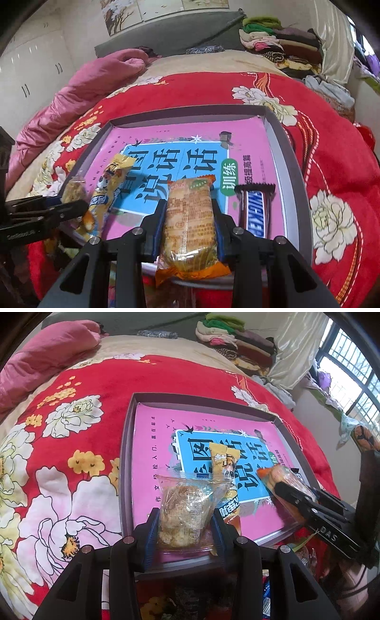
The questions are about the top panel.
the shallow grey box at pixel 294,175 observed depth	0.118 m
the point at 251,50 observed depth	1.073 m
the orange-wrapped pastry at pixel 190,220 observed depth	0.092 m
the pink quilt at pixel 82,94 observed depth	0.504 m
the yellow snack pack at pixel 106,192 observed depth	0.141 m
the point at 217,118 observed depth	0.223 m
